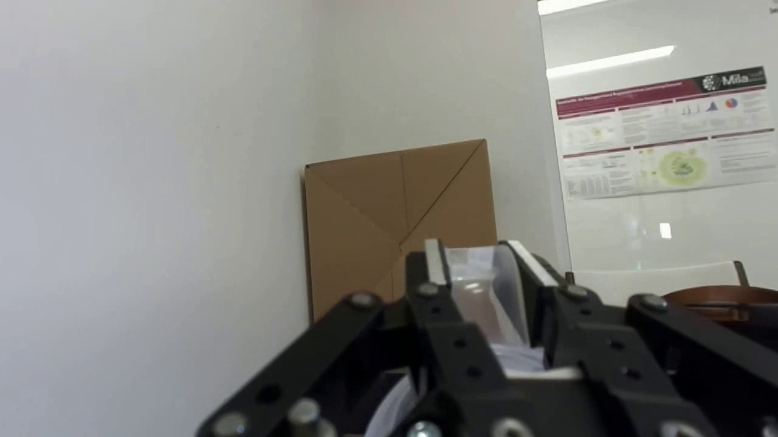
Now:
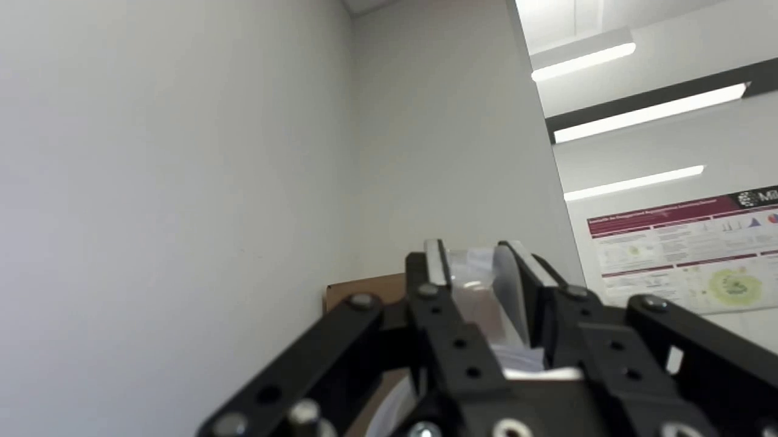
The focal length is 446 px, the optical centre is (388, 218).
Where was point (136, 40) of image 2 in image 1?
out of view
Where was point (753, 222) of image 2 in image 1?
[712, 106]
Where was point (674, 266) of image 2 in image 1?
[632, 148]
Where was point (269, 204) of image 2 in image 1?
[240, 76]
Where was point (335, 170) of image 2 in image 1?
[305, 39]
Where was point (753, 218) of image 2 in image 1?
[712, 102]
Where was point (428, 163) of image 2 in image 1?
[407, 34]
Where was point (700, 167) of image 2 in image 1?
[670, 48]
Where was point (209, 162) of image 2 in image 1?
[171, 23]
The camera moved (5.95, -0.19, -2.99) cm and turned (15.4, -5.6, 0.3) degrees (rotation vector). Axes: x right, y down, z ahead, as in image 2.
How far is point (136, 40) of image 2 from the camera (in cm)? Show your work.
Match in image 1: out of view, so can't triangulate
Depth ≈ 67.8 cm
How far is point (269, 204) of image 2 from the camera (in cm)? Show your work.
Match in image 1: (240, 76)
Lens distortion: small
With the camera's turn undone = (240, 76) rotated by (-15.4, 5.6, -0.3) degrees = (292, 203)
Parallax in x = 292 - 269 = 23 px
Pixels from centre = 292 - 388 = -96 px
Depth = (focal length * move right - pixels from centre * move ahead) / parallax = (446 * 5.95 - (-96) * (-2.99)) / 23 = (2653.7 - 287.04) / 23 = 2366.66 / 23 = 102.9 cm
